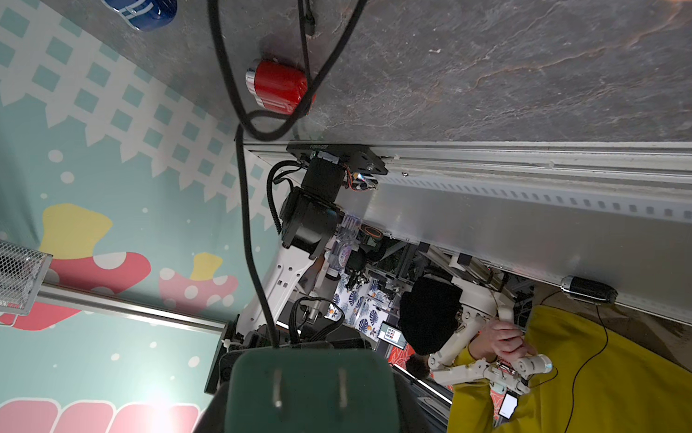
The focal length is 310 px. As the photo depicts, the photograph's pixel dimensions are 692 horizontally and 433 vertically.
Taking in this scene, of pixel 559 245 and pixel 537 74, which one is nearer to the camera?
pixel 537 74

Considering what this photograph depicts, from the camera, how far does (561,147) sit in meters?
0.284

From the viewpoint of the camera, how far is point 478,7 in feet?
0.636

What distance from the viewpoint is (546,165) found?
12.50 inches

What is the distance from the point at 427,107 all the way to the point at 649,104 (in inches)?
5.54

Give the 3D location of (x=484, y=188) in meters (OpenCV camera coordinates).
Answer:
(0.167, -0.031, 0.416)

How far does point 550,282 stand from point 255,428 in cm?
80.2

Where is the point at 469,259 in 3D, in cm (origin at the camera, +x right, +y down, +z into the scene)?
(29.9, 10.2, 82.0)

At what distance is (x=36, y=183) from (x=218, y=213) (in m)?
0.341

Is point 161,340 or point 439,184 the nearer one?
point 439,184

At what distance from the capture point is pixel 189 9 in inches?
11.67

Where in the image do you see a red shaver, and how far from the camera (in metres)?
(276, 87), 0.317 metres

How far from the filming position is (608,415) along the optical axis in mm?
686

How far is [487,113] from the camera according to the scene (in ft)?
0.910

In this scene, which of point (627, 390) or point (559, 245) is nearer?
point (559, 245)

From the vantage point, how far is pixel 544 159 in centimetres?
31.0

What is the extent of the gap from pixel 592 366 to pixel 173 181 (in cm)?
99.4

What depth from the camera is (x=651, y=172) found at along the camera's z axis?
273mm
